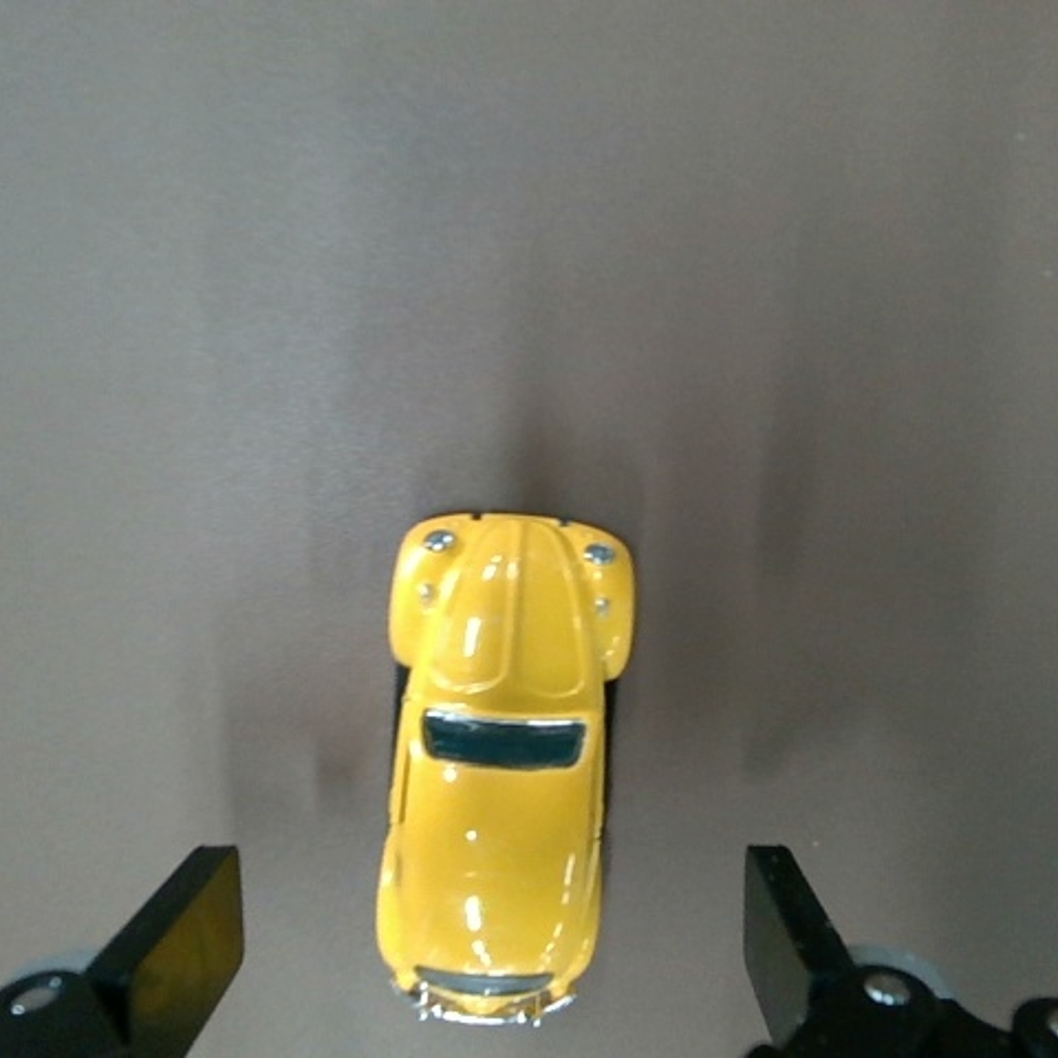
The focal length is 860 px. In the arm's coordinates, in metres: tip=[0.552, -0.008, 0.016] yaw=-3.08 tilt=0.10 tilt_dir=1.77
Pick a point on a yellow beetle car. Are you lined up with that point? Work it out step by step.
Yellow beetle car: pixel (494, 761)
Going straight down, the gripper lands at: (495, 861)
Offset right in the picture ~ 0.001 m
Offset up in the picture ~ 0.025 m
Picture right, in the arm's axes = (cos(yaw), sin(yaw)) = (cos(-3.08), sin(-3.08)) = (-0.998, -0.062)
Picture up, in the arm's axes = (-sin(yaw), cos(yaw)) = (0.062, -0.998)
Move = offset right * picture right + offset up * picture up = 0.001 * (-0.998, -0.062) + 0.025 * (0.062, -0.998) = (0.001, -0.025) m
Target = tip + move = (0.552, -0.008) + (0.001, -0.025) = (0.553, -0.033) m
Length of the move = sqrt(0.001**2 + (-0.025)**2) = 0.025 m
Lined up (within 0.02 m)? 0.025 >= 0.02, so no
